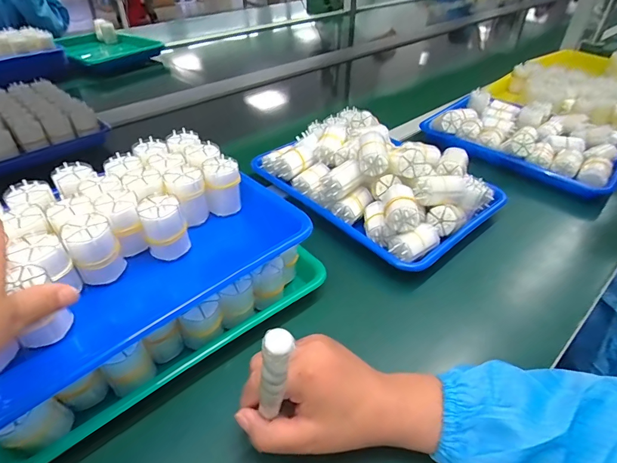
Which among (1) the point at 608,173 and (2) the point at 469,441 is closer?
(2) the point at 469,441

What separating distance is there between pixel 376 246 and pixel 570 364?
0.514 m

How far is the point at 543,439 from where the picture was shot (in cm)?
26.4

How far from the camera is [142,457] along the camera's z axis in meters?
0.383

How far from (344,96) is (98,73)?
1.403m

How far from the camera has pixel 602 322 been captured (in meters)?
0.675

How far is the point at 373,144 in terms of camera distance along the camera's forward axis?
519 mm

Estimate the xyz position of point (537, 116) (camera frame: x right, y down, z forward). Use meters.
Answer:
(0.453, -0.228, 0.772)

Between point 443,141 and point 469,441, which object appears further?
point 443,141

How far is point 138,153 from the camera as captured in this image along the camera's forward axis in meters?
0.448

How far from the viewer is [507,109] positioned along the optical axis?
0.801 m

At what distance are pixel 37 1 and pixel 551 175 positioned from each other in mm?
1514

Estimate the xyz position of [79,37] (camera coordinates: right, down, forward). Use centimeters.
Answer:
(-79.5, -67.3, 135.3)

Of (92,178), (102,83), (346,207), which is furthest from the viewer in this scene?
(102,83)

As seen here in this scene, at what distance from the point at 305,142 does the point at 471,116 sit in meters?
0.368

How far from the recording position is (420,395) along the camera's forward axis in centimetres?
30.9

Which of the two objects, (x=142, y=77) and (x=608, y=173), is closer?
(x=608, y=173)

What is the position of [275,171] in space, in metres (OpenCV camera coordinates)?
(-0.051, -0.093, 0.603)

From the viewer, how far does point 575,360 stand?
2.326ft

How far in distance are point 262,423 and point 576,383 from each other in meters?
0.253

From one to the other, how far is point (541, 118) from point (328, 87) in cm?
163.1

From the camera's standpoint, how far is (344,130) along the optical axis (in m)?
0.641

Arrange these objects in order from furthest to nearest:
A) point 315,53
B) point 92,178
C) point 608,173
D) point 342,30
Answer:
point 315,53 → point 342,30 → point 608,173 → point 92,178
